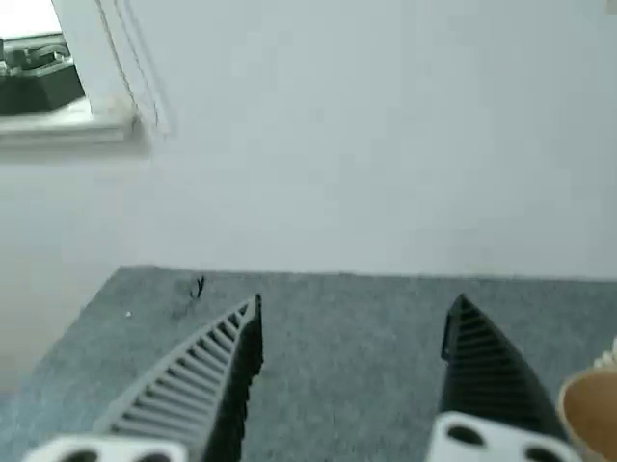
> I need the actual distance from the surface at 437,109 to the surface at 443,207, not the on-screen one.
~124 mm
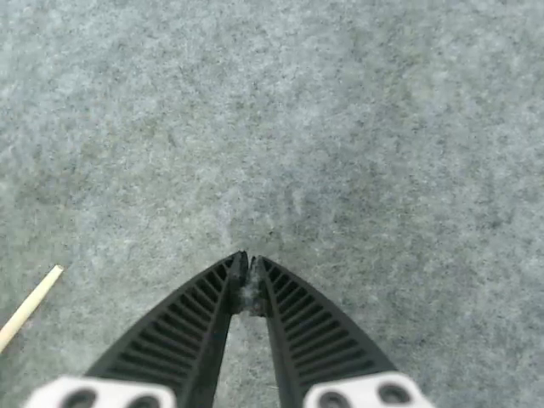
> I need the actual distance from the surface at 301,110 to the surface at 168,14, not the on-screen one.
~87 mm
